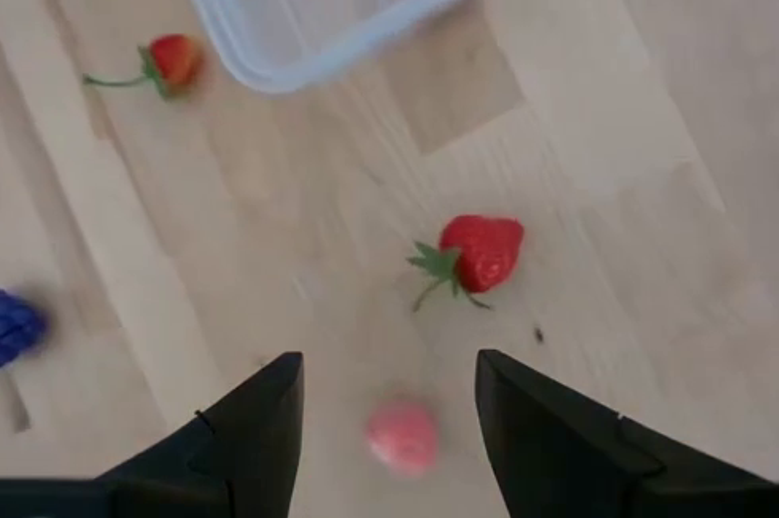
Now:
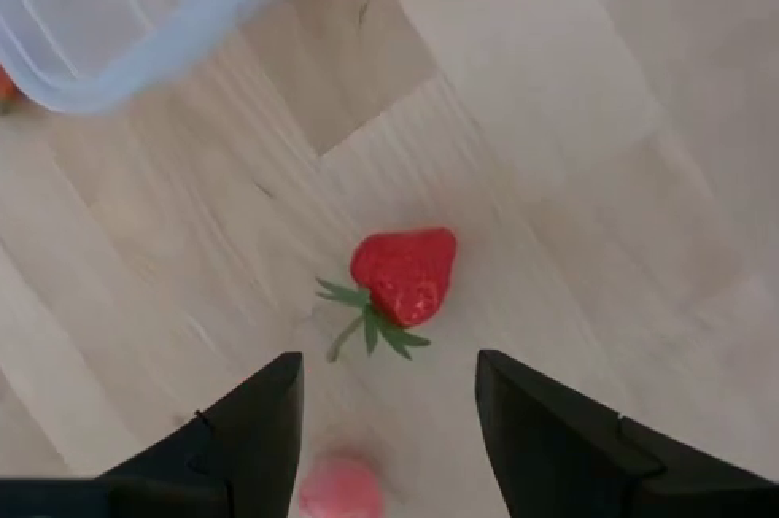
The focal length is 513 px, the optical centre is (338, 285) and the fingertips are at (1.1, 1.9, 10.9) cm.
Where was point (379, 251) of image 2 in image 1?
[466, 226]
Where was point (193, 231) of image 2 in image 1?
[307, 203]
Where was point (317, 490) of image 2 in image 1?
[383, 422]
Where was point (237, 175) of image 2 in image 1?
[353, 164]
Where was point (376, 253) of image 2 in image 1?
[464, 227]
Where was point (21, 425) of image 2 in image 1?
[118, 354]
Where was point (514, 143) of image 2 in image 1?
[578, 162]
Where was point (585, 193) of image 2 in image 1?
[630, 204]
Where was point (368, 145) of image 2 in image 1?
[463, 152]
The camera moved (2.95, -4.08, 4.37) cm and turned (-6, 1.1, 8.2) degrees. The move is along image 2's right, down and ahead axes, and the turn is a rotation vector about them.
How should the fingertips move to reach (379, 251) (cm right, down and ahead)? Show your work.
In image 1: (466, 226)
Lens distortion: small
Without the rotation = (466, 226) rotated by (6, -1.1, -8.2) degrees = (444, 154)
Shift in y = 154 − 251 = -97 px
Pixels from centre = 154 − 285 = -131 px
Depth = (focal length × move down − pixels from centre × move ahead) / shift = (513 × (-4.08) − (-131) × 4.37) / (-97) = (-2093.04 − (-572.47)) / (-97) = -1520.57 / (-97) = 15.7 cm
Right of the camera = (x − centre x) × depth / focal length = (379 − 338) × 15.7 / 513 = 1.3 cm
Down from the camera = (y − centre y) × depth / focal length = (251 − 285) × 15.7 / 513 = -1.0 cm
From the fingertips = (right, down, depth) − fingertips = (1.3, -1.0, 15.7) − (1.1, 1.9, 10.9) = (0.2, -2.9, 4.8) cm
Would closing now pinch that exact spot? no
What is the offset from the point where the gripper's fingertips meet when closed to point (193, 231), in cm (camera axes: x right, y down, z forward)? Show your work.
In image 1: (307, 203)
Lens distortion: small
Without the rotation = (307, 203) rotated by (6, -1.1, -8.2) degrees = (281, 153)
Shift in x = 281 − 193 = 88 px
Pixels from centre = 281 − 338 = -57 px
Depth = (focal length × move right − pixels from centre × move ahead) / shift = (513 × 2.95 − (-57) × 4.37) / 88 = (1513.35 − (-249.09)) / 88 = 1762.44 / 88 = 20.0 cm
Right of the camera = (x − centre x) × depth / focal length = (193 − 338) × 20.0 / 513 = -5.7 cm
Down from the camera = (y − centre y) × depth / focal length = (231 − 285) × 20.0 / 513 = -2.1 cm
From the fingertips = (right, down, depth) − fingertips = (-5.7, -2.1, 20.0) − (1.1, 1.9, 10.9) = (-6.8, -4.0, 9.1) cm
Would closing now pinch that exact spot? no
